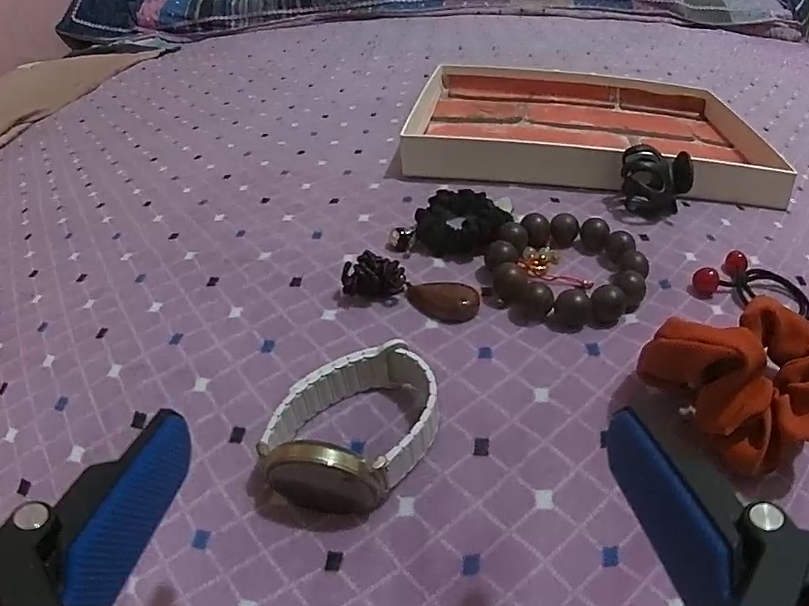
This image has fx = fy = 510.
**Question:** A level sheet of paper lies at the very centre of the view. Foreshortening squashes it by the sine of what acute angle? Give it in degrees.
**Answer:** about 40 deg

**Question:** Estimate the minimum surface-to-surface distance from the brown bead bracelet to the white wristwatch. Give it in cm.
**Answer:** about 6.4 centimeters

